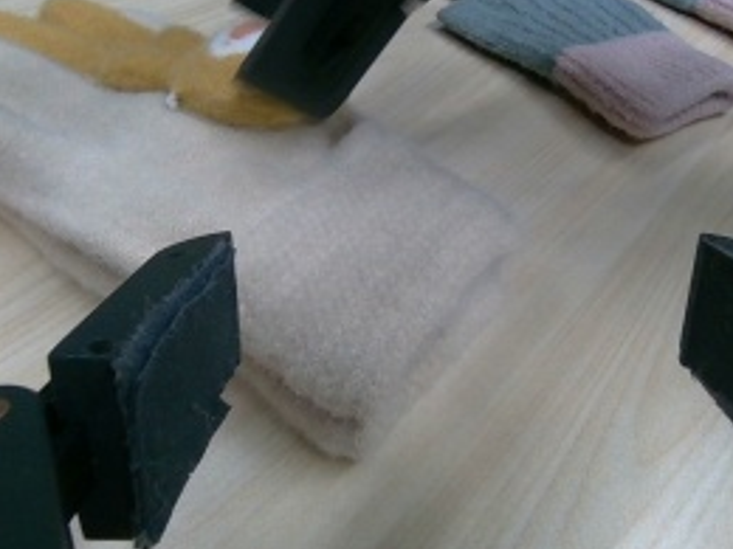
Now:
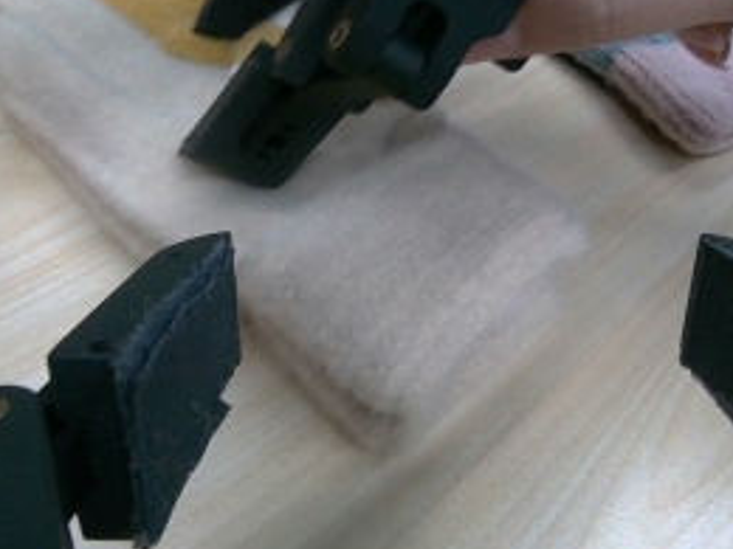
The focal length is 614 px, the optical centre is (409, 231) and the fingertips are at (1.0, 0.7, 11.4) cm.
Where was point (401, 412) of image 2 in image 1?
[359, 416]
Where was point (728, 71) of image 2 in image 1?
[662, 61]
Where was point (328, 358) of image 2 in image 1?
[285, 369]
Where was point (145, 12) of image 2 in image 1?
[79, 56]
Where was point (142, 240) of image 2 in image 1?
[111, 277]
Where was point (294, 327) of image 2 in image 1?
[250, 341]
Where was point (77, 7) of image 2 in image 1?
[15, 63]
